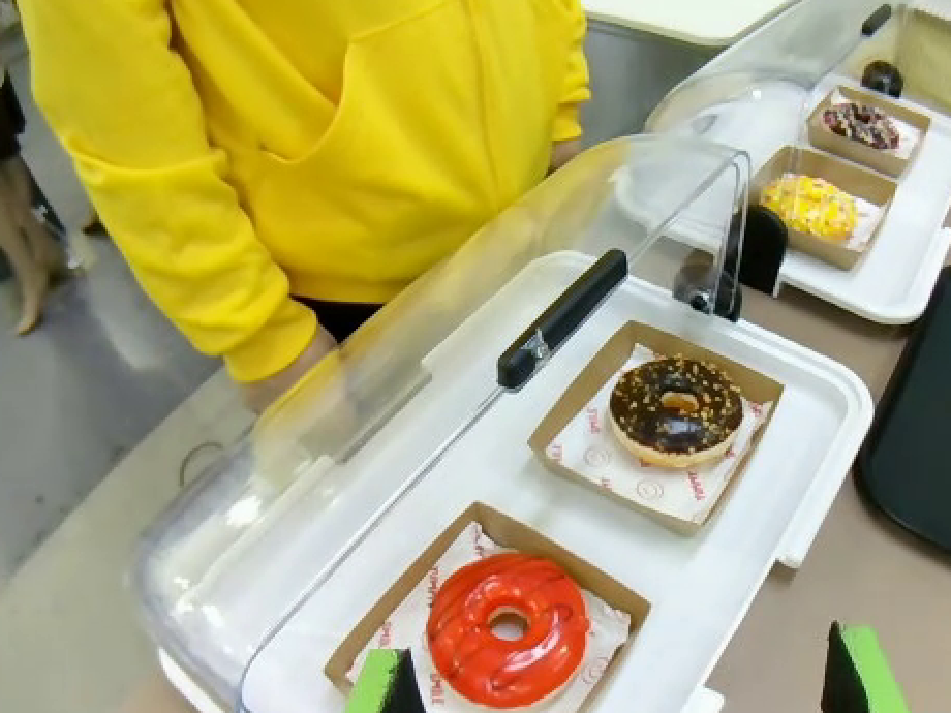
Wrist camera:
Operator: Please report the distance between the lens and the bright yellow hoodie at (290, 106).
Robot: Approximately 47.3 cm.
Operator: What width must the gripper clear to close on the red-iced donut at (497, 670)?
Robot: Approximately 8.9 cm.
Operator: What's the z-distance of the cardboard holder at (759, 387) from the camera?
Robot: Approximately 53.9 cm.
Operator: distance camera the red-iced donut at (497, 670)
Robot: Approximately 38.4 cm.
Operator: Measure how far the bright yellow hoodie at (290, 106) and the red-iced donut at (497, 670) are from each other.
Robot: Approximately 40.0 cm.
